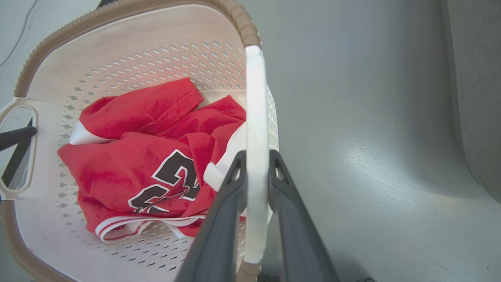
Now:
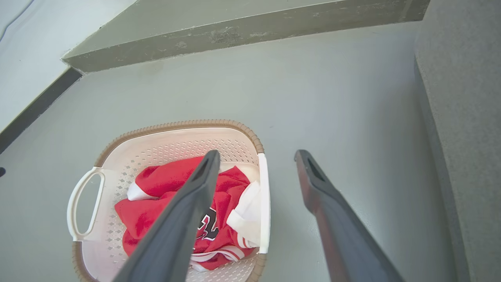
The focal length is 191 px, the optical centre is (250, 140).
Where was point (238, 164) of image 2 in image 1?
[233, 92]
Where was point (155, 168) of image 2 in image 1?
[109, 100]
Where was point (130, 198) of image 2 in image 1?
[72, 142]
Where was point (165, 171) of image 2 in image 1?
[121, 104]
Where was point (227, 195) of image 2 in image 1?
[211, 137]
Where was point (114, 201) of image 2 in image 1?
[61, 145]
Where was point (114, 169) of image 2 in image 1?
[51, 100]
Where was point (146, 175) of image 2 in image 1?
[94, 110]
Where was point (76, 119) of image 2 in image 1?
hidden
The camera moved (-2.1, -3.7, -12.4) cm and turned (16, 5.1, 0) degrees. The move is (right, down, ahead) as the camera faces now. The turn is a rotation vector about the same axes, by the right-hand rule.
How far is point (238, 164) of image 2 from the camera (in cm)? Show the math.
Match in image 1: (233, 92)
Lens distortion: small
Corrected for the turn = (233, 92) rotated by (-16, -5.1, 0) degrees = (216, 146)
Disparity in x = 216 - 238 = -22 px
Pixels from centre = 216 - 250 = -34 px
Depth = (focal length * move right - pixels from centre * move ahead) / disparity = (191 * (-2.1) - (-34) * (-12.4)) / (-22) = (-401.1 - 421.6) / (-22) = -822.7 / (-22) = 37.4 cm
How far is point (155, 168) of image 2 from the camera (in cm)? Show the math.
Match in image 1: (109, 100)
Lens distortion: small
Corrected for the turn = (109, 100) rotated by (-16, -5.1, 0) degrees = (84, 153)
Disparity in x = 84 - 155 = -71 px
Pixels from centre = 84 - 250 = -166 px
Depth = (focal length * move right - pixels from centre * move ahead) / disparity = (191 * (-2.1) - (-166) * (-12.4)) / (-71) = (-401.1 - 2058.4) / (-71) = -2459.5 / (-71) = 34.6 cm
